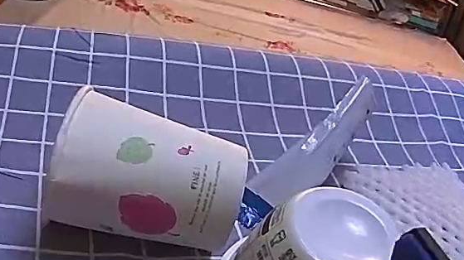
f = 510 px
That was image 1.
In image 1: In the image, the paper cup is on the left.
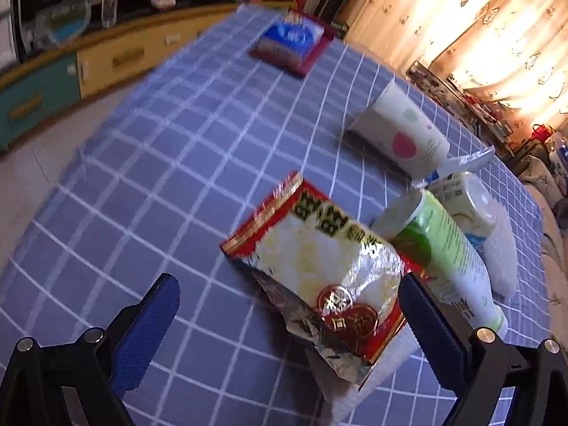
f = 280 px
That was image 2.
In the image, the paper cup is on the right.
